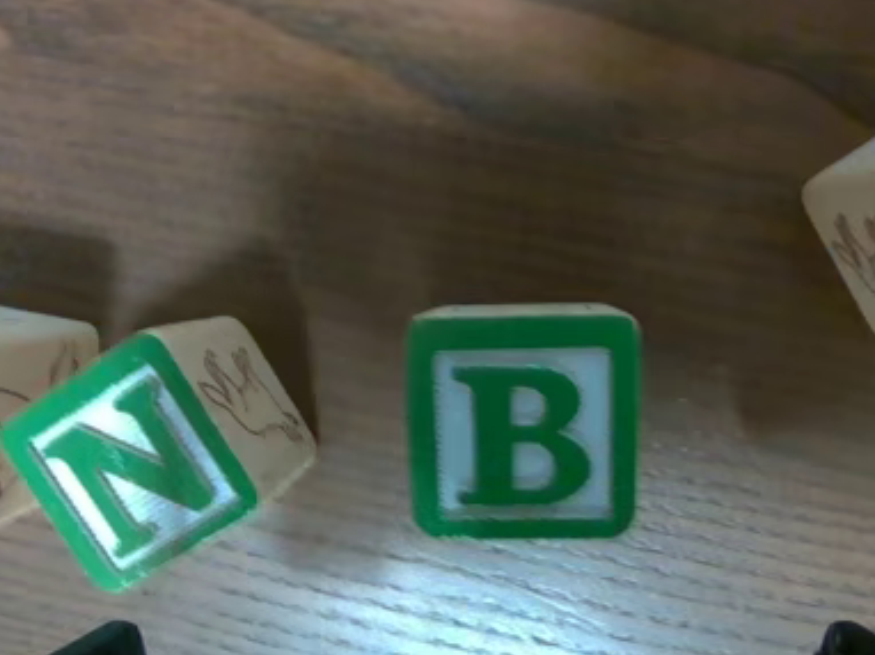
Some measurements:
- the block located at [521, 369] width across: 1 inch.
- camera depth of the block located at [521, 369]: 4 inches.
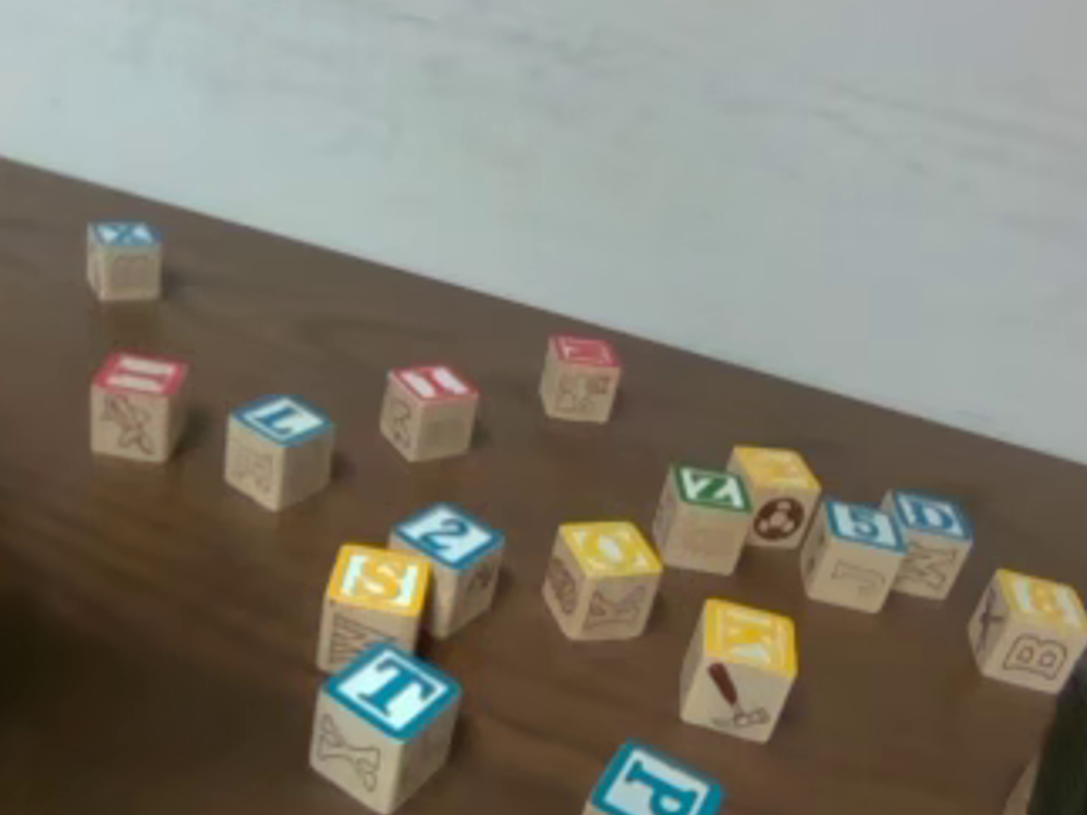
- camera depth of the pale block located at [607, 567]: 15 inches.
